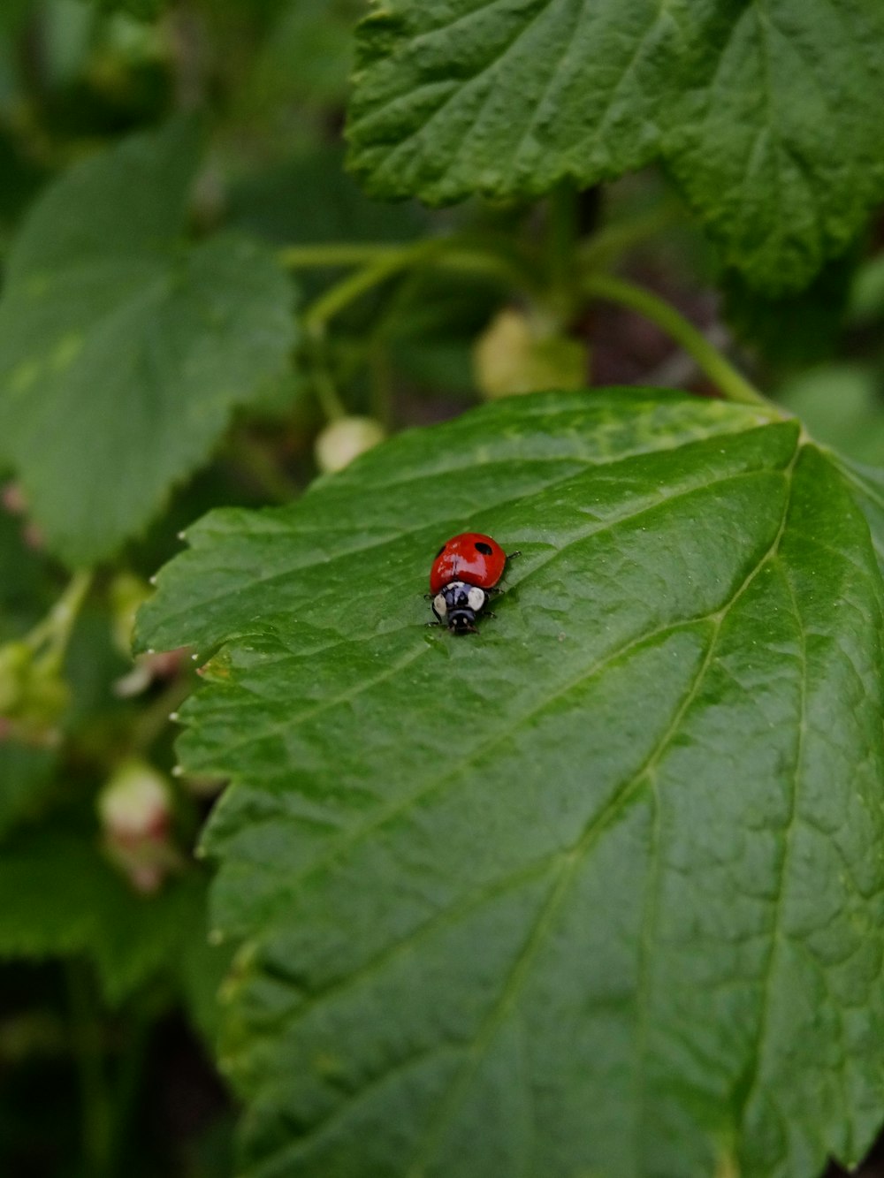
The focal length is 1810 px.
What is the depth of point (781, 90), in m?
0.123
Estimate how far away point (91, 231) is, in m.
0.162
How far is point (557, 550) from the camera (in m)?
0.116
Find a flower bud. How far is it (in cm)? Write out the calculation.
Position in the image: (138, 824)
Endpoints: (129, 761), (148, 892)
Span in pixels = sqrt((148 - 129)^2 + (892 - 761)^2) = 132 px
Physical span: about 1.2 cm
Depth = focal length * physical span / span in pixels = 1810 * 1.2 / 132 = 16.5 cm
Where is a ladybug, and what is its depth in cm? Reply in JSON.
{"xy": [465, 580], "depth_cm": 11.2}
